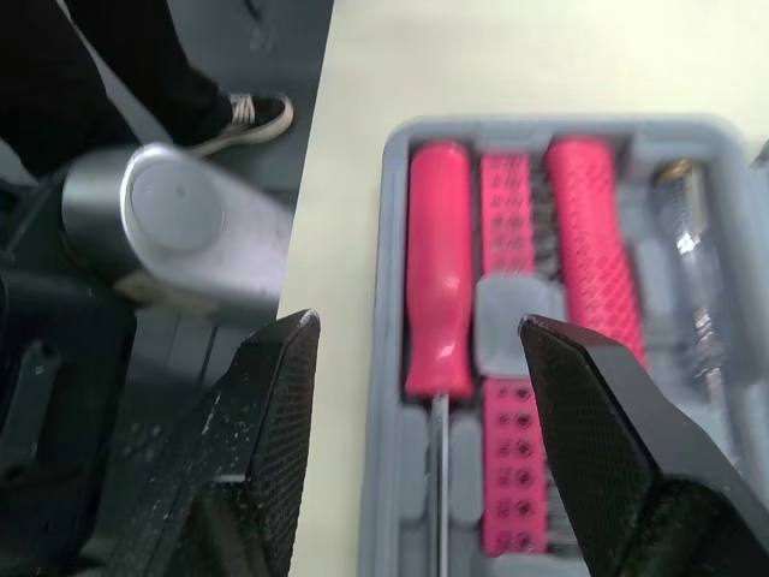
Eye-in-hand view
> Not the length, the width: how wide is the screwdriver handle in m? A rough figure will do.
0.02
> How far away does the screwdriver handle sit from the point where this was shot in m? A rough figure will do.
0.15
